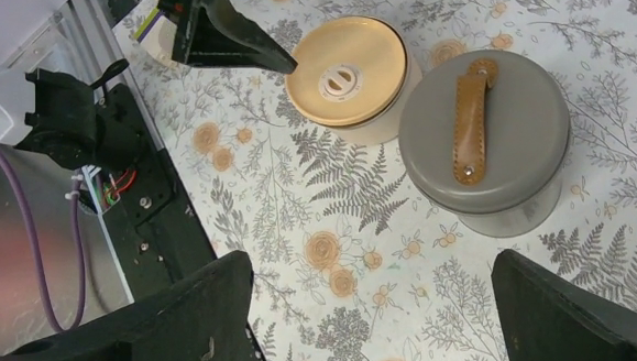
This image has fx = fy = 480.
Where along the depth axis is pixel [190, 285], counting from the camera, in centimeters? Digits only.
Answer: 11.2
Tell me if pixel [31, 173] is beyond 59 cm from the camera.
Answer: yes
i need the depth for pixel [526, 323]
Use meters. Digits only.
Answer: 0.111
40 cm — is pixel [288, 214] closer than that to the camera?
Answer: no
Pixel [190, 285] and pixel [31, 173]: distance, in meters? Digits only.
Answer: 0.729
